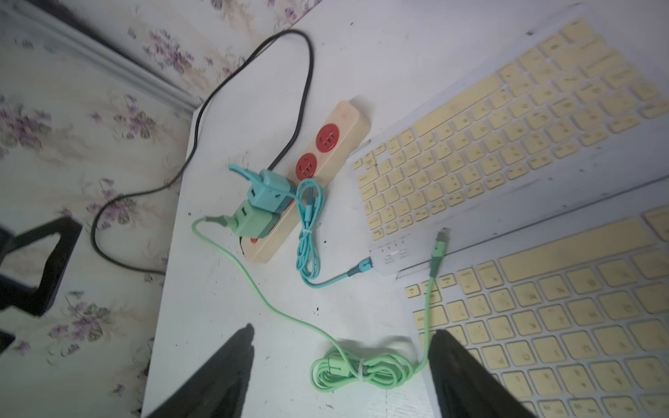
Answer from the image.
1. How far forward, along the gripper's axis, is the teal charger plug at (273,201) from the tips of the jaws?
0.212 m
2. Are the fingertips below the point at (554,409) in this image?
No
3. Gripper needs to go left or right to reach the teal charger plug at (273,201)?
Left
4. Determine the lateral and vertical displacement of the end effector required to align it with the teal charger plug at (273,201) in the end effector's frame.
0.084 m to the left and 0.040 m down
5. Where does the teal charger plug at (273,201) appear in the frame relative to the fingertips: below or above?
Above
